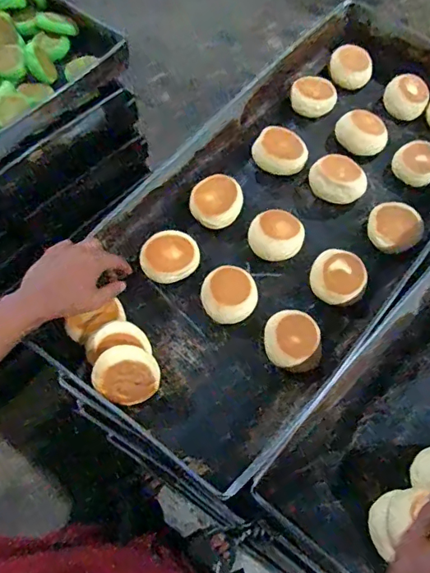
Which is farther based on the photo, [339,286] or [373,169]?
[373,169]

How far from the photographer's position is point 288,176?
2.479 ft

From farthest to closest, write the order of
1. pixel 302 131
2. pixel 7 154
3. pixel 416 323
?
1. pixel 7 154
2. pixel 302 131
3. pixel 416 323

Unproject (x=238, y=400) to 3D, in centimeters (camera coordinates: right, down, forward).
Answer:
(3.4, 15.5, 61.4)

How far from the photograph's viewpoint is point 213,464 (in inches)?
22.20

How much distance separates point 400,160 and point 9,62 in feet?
2.838

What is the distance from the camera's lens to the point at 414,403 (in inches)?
23.51

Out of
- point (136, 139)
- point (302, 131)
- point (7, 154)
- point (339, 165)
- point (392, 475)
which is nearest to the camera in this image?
point (392, 475)

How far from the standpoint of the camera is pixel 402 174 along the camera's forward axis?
0.749m

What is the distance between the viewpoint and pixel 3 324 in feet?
1.753

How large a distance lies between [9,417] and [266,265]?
385 mm

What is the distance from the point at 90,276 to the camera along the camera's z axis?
608 mm

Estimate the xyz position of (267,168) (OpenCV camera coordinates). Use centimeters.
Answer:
(8.6, -18.2, 75.7)

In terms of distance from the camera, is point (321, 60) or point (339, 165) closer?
point (339, 165)

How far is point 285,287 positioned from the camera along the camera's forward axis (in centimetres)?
66.8

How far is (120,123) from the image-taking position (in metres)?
1.152

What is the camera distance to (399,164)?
2.475 feet

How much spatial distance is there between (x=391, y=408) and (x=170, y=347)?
0.310m

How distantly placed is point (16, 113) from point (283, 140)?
568 millimetres

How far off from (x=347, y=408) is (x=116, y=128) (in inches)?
33.72

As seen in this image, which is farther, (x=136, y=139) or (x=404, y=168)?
(x=136, y=139)

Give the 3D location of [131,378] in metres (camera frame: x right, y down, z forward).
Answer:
(-0.101, 0.116, 0.575)

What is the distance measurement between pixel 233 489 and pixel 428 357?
0.327 metres
